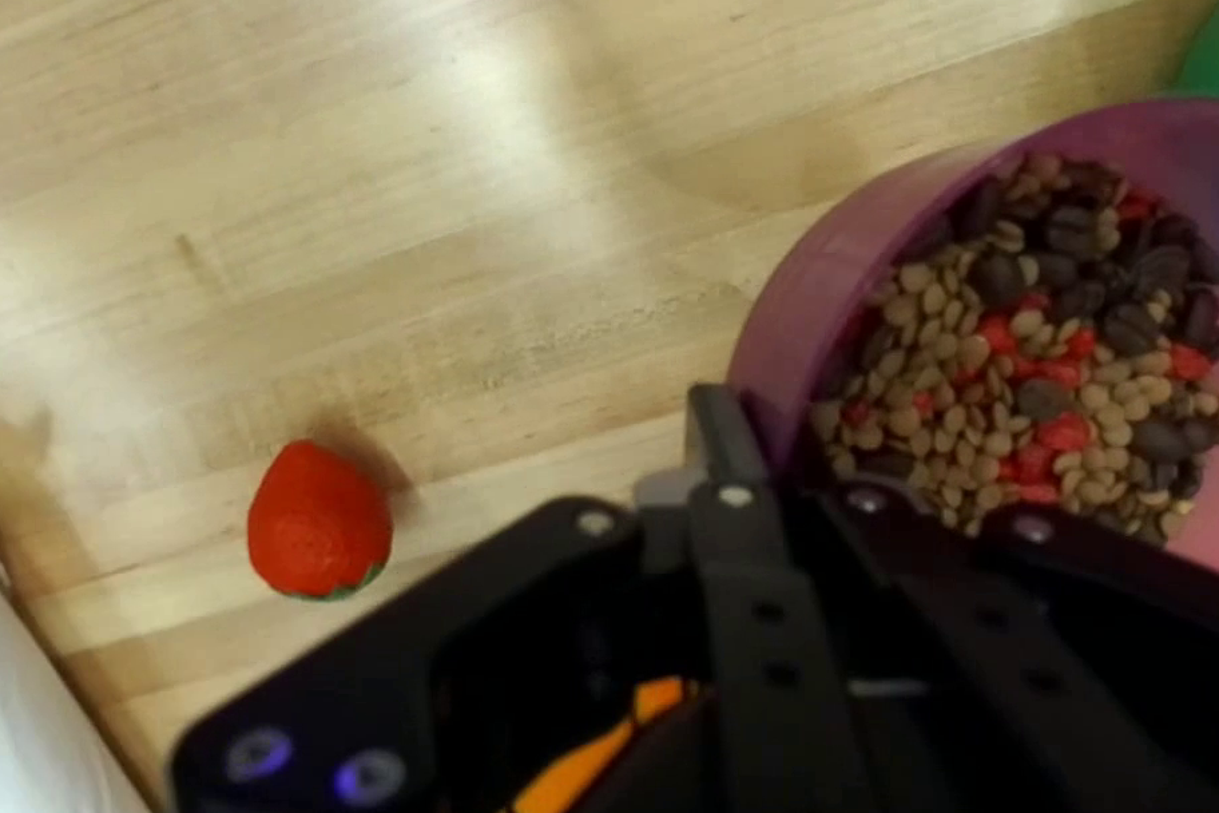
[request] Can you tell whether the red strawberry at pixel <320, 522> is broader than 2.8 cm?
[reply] Yes
